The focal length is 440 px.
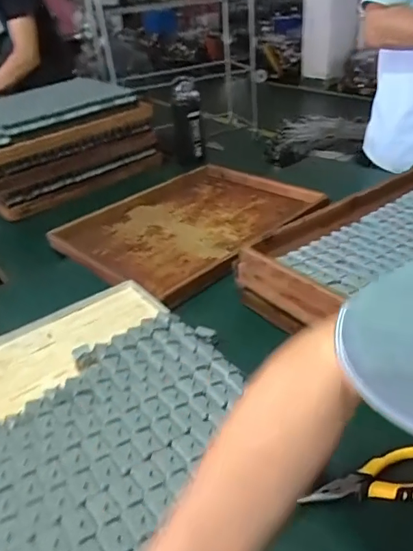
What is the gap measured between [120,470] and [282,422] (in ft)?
0.658

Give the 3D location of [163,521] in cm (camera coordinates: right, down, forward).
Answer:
(-3.8, 21.9, 38.6)

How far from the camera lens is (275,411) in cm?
31.3

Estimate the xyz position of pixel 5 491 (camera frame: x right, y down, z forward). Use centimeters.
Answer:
(-19.1, 20.6, 41.5)

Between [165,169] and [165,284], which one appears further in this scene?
[165,169]

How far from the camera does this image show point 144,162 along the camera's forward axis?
1247 mm

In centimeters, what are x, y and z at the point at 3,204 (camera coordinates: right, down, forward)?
(-51.5, -17.9, 110.2)

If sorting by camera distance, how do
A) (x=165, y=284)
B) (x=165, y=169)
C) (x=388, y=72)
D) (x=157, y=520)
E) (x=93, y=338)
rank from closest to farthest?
(x=157, y=520)
(x=93, y=338)
(x=165, y=284)
(x=388, y=72)
(x=165, y=169)

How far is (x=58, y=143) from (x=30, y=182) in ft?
0.402

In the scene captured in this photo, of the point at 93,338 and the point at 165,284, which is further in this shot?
the point at 165,284

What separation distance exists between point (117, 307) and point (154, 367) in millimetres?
163

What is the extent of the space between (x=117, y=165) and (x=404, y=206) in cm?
77.3

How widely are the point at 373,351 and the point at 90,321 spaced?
1.527ft

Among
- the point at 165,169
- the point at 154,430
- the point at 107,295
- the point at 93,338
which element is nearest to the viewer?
the point at 154,430

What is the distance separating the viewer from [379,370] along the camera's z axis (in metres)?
0.271

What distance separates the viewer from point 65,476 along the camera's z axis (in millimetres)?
426

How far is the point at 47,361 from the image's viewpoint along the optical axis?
59.3 centimetres

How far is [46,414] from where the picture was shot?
0.490 metres

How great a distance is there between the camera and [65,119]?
1.088m

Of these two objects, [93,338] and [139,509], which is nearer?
[139,509]

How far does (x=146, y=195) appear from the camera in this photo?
1.062 metres

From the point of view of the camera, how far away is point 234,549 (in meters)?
0.266

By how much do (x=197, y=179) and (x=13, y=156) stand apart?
447 millimetres
